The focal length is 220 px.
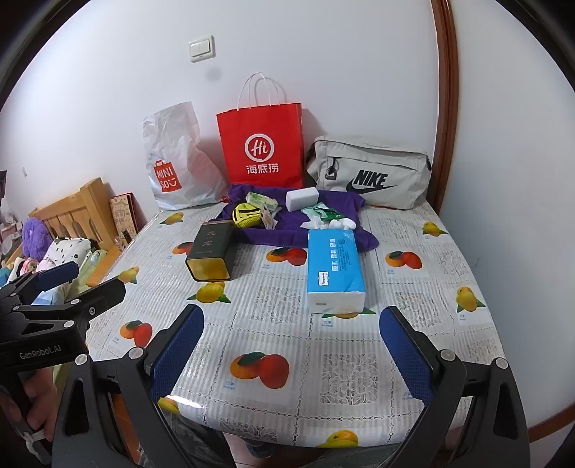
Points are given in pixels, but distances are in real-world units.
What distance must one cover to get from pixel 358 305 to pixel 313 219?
26.8 centimetres

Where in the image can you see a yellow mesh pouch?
(246, 215)

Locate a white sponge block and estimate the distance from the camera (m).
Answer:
(302,199), 0.562 m

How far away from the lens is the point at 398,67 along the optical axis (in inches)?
18.84

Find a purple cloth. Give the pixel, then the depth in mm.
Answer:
(288, 234), 464 mm

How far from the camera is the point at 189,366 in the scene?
27.3 centimetres

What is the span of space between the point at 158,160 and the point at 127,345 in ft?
1.607

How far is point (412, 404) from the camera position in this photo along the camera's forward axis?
8.12 inches

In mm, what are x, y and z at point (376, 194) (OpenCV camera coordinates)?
(234, -139, 574)

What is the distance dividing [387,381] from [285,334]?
169 mm

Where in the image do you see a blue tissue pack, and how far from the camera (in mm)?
[334,274], 332 mm

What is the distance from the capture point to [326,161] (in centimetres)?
59.4

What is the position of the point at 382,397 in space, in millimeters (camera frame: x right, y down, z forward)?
(119, 202, 223)

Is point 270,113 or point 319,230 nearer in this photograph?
point 319,230

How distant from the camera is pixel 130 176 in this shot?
0.763 metres

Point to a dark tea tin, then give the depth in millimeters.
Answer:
(212, 254), 381 millimeters

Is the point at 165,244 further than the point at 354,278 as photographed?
Yes

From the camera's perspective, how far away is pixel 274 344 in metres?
0.306

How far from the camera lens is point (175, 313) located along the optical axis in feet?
1.146

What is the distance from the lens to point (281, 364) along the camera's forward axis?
0.919 feet

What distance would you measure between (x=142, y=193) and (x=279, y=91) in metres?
0.724

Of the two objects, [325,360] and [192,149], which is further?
[192,149]
